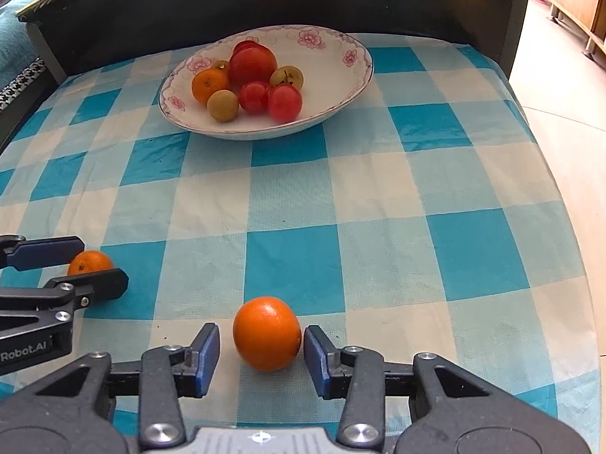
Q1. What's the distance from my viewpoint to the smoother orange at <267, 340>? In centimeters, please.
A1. 13.1 cm.

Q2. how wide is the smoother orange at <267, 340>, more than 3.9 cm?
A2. No.

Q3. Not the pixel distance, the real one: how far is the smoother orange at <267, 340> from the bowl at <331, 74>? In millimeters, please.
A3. 240 mm.

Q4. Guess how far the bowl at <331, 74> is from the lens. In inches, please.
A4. 10.4 in.

